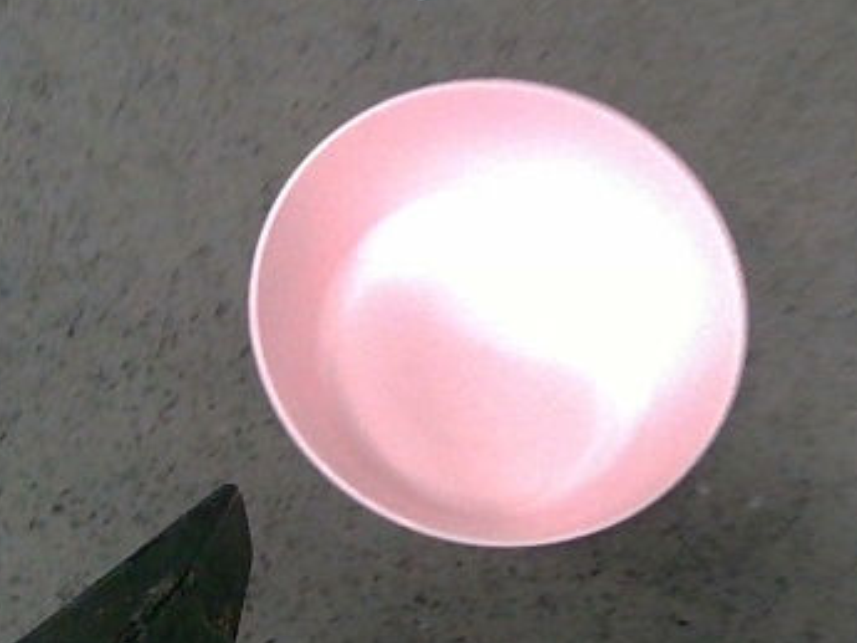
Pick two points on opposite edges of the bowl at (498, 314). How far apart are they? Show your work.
True size ≈ 12.1 cm
Opposite edges: (249, 312), (746, 312)
Apparent size = 746 - 249 = 497 px
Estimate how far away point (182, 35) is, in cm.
30.0
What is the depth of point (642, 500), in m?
0.230
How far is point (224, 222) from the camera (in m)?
0.282
